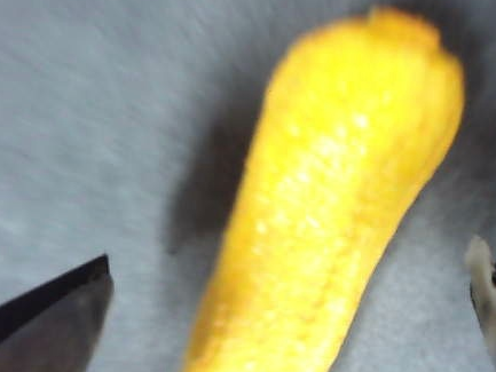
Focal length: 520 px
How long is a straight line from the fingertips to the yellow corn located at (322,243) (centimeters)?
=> 1.8
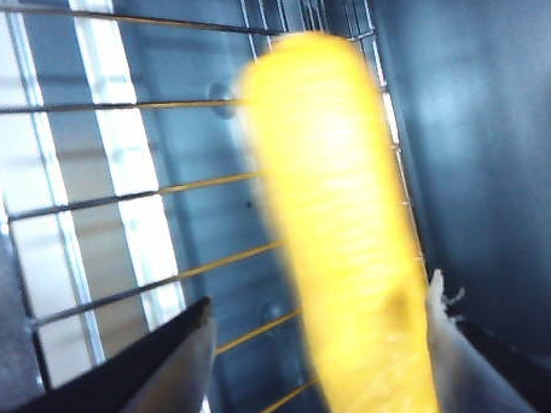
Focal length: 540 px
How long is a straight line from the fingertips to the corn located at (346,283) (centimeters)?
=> 2.3
